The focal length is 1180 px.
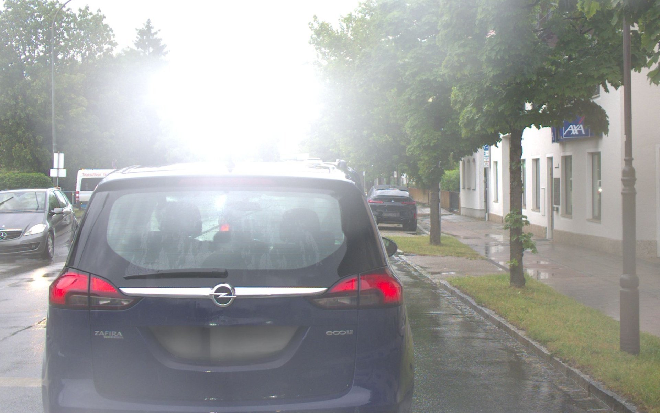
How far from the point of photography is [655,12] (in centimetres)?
724

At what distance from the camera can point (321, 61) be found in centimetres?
5947

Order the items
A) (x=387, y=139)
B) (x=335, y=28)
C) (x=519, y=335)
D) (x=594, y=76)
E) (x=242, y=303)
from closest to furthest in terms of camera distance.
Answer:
(x=242, y=303) → (x=519, y=335) → (x=594, y=76) → (x=387, y=139) → (x=335, y=28)

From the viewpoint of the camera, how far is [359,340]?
207 inches

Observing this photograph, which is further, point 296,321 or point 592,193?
point 592,193

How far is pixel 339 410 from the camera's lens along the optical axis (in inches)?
204

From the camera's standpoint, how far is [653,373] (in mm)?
9042

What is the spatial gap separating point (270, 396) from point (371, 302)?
2.01 ft

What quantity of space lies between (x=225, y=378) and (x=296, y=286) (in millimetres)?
502

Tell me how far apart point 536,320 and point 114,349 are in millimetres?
8134

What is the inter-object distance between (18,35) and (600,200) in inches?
1438

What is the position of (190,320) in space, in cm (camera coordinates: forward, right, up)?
(516, -60, -51)

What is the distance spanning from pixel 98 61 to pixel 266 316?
2160 inches

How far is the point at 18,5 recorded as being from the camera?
56.6 metres

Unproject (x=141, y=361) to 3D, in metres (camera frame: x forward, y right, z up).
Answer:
(5.17, -0.82, -0.69)

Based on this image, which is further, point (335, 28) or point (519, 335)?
point (335, 28)

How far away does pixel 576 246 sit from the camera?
29.4 m

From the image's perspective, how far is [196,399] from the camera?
5135 millimetres

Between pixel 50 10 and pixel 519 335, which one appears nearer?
pixel 519 335

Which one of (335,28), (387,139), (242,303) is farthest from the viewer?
(335,28)

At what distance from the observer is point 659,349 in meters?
10.6

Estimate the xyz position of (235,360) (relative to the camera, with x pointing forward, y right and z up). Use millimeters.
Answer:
(5198, -407, -693)

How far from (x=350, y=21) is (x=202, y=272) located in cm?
5073
